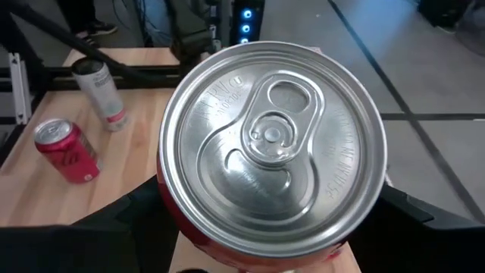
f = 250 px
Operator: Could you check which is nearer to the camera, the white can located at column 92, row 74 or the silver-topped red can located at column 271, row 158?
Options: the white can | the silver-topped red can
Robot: the silver-topped red can
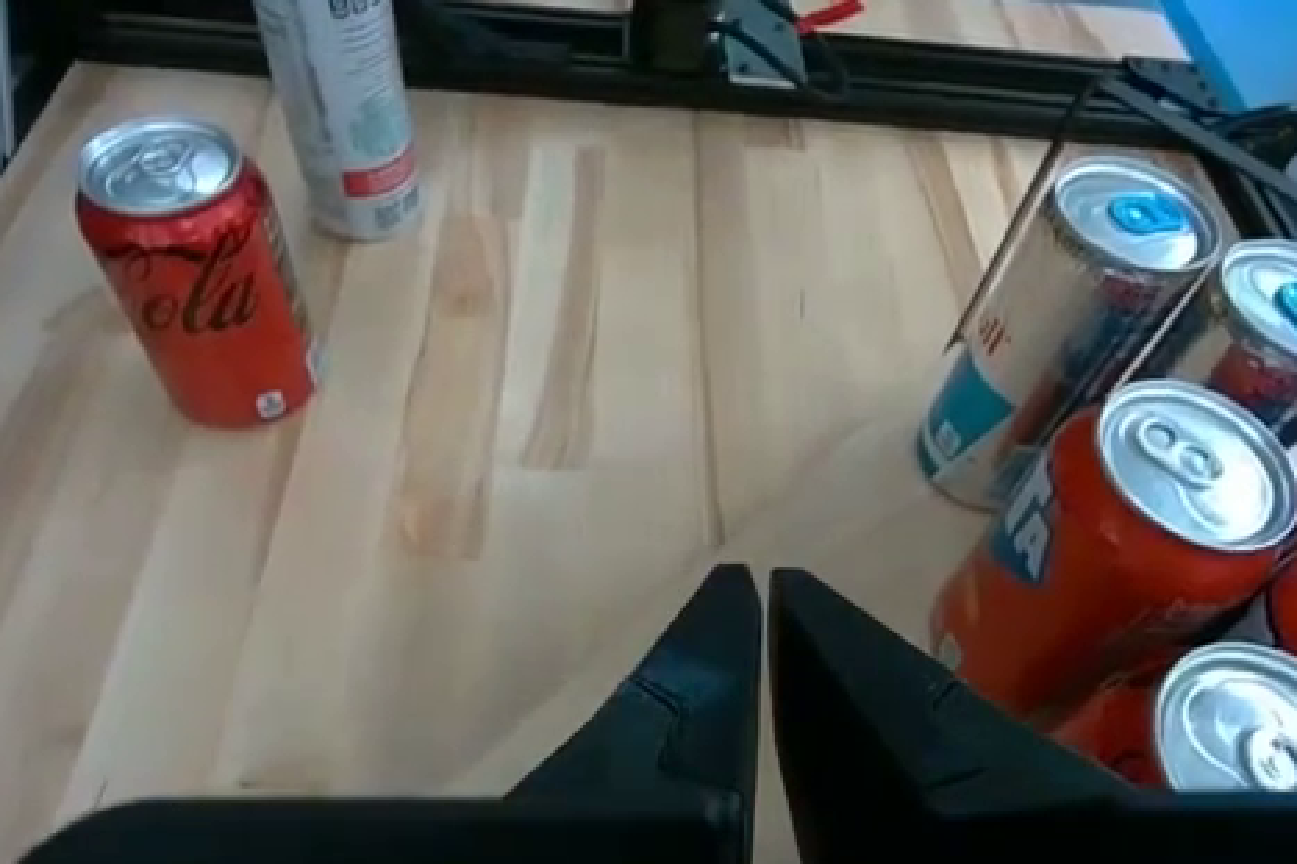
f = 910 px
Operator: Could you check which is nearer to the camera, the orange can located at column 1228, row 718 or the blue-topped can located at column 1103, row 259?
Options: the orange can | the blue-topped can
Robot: the orange can
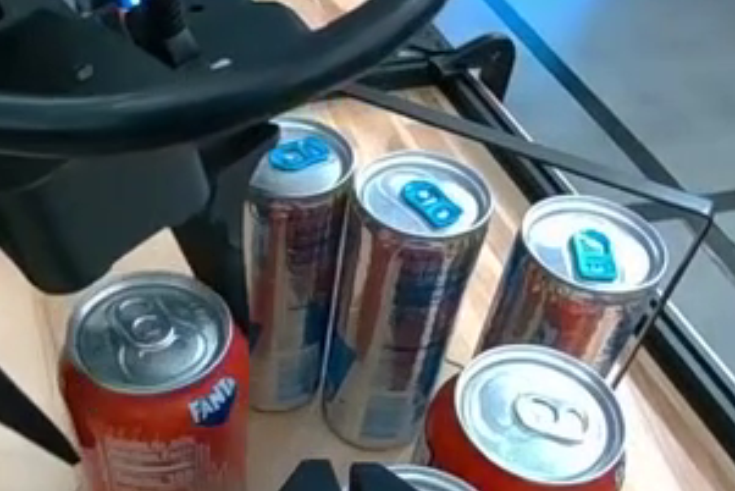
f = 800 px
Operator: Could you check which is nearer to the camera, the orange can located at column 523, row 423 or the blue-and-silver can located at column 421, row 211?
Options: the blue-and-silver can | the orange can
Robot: the orange can
